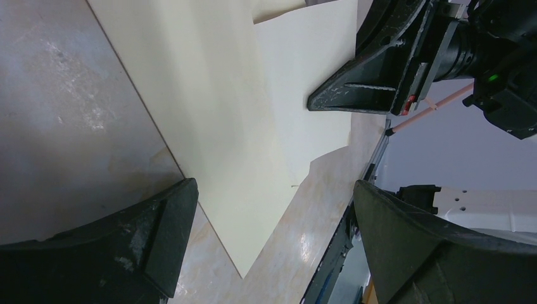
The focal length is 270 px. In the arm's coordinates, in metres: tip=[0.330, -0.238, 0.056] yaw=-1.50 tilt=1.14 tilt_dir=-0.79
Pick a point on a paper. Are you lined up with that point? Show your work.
Paper: at (183, 41)
Spot straight below the gripper: (214, 174)
Gap right in the picture ≈ -0.021 m
Gap up in the picture ≈ 0.075 m
Picture right, in the arm's axes = (cos(yaw), sin(yaw)) = (cos(-1.50), sin(-1.50)) = (0.071, -0.997)
Picture up, in the arm's axes = (-sin(yaw), cos(yaw)) = (0.997, 0.071)
Move = gap right * picture right + gap up * picture up = -0.021 * (0.071, -0.997) + 0.075 * (0.997, 0.071) = (0.073, 0.026) m
Target = tip + move = (0.330, -0.238) + (0.073, 0.026) = (0.403, -0.212) m
Length of the move = sqrt(0.073^2 + 0.026^2) = 0.077 m
Lined up (within 0.02 m)? 0.077 >= 0.02, so no
